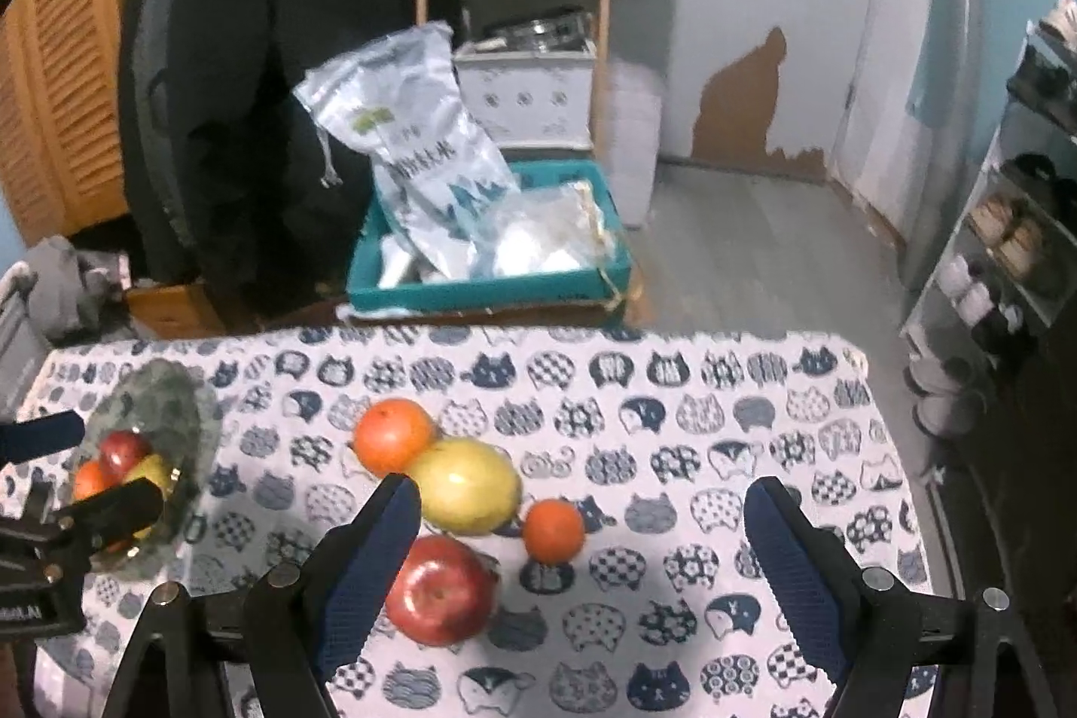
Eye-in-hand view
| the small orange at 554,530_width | 1.7 inches |
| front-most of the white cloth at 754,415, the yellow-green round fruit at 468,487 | the yellow-green round fruit |
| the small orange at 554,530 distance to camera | 11.6 inches |
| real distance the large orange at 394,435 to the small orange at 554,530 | 5.2 inches |
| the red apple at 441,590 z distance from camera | 9.5 inches |
